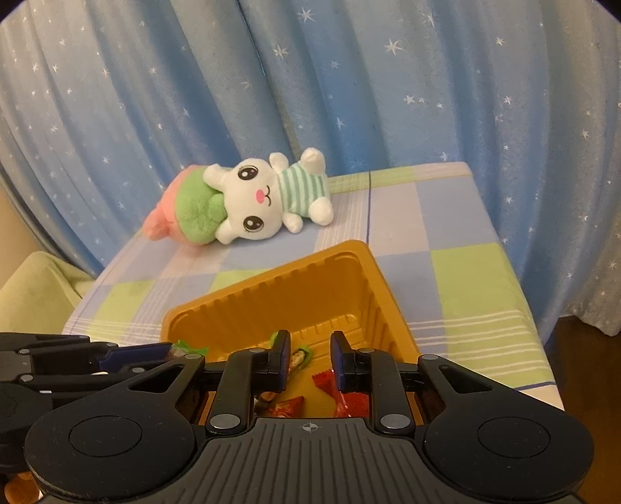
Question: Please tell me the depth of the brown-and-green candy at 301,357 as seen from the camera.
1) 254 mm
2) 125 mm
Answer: 1)

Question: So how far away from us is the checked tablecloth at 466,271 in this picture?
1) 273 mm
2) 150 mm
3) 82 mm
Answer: 1)

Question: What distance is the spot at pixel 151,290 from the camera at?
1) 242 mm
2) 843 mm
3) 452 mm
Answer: 3)

